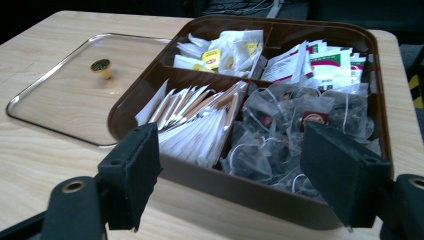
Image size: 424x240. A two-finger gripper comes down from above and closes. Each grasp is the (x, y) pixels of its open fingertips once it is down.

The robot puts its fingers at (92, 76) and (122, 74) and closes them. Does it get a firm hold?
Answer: Yes

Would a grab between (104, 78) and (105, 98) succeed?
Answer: No

